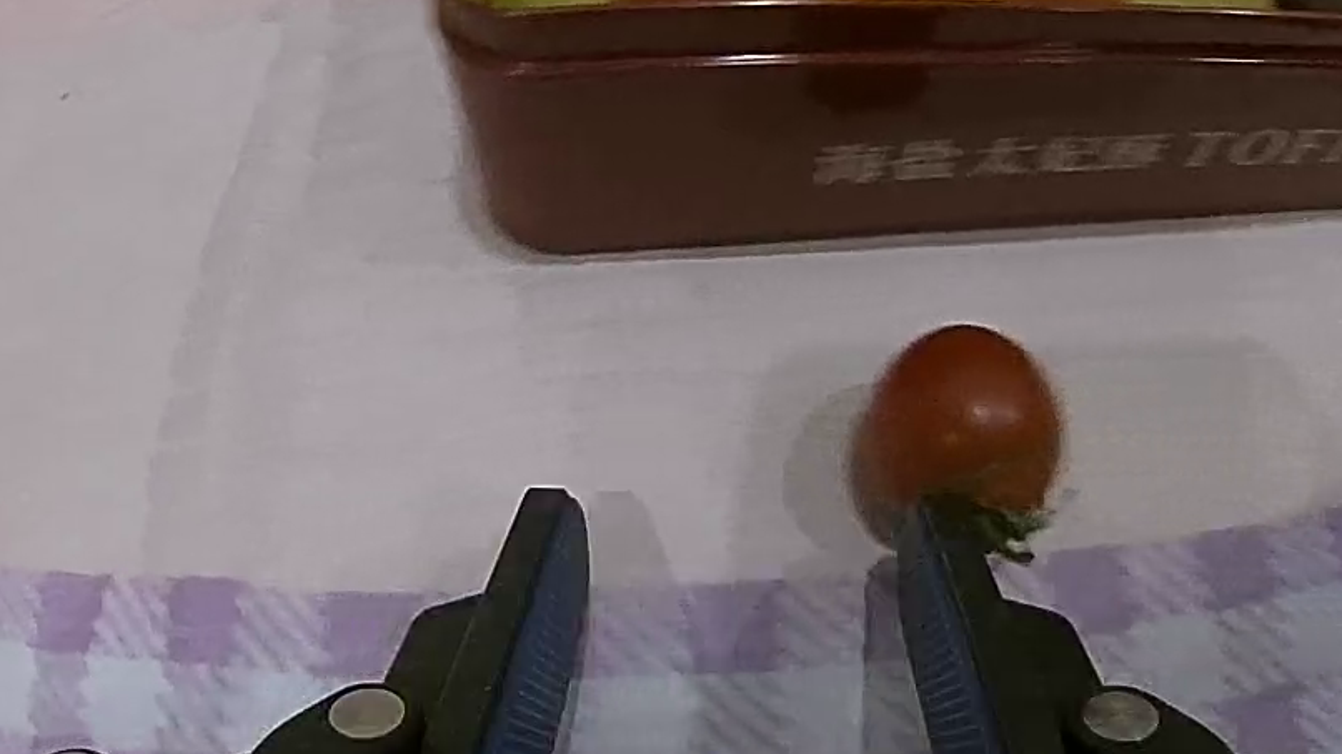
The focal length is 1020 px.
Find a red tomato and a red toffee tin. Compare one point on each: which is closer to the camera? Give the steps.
Red tomato: pixel (959, 423), depth ≈ 12.4 cm
Red toffee tin: pixel (1064, 175), depth ≈ 15.6 cm
Compare the depths: 12.4 < 15.6
Closer: red tomato
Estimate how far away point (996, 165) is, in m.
0.15
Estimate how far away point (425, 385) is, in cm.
14.9
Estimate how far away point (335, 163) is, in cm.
17.2
